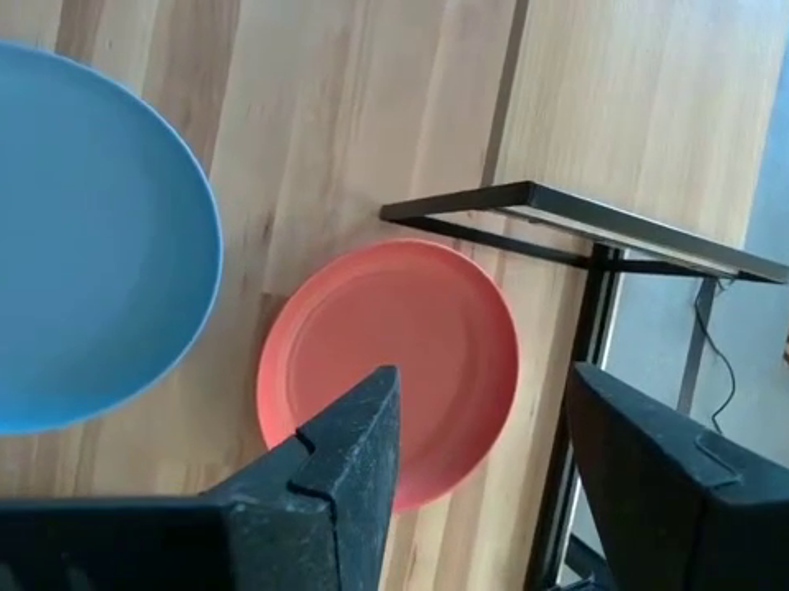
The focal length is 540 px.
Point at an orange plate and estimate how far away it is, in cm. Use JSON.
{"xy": [401, 306], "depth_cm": 39.5}
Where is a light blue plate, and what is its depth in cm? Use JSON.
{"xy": [61, 229], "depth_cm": 30.1}
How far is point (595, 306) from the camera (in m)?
0.473
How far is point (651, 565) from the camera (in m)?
0.074
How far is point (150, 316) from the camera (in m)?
0.319
